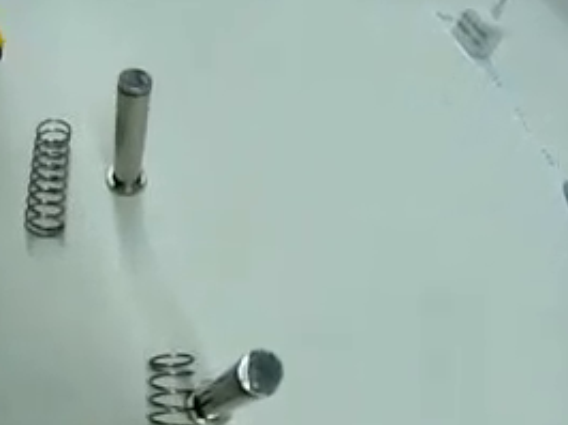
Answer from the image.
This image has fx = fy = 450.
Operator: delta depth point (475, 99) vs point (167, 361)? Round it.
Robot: Roughly 18 centimetres
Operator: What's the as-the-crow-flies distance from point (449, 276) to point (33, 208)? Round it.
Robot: Roughly 19 centimetres
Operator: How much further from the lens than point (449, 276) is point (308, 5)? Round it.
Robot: Roughly 10 centimetres
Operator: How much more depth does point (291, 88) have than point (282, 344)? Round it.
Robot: Roughly 8 centimetres
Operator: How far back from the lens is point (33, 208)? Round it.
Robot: Roughly 16 centimetres
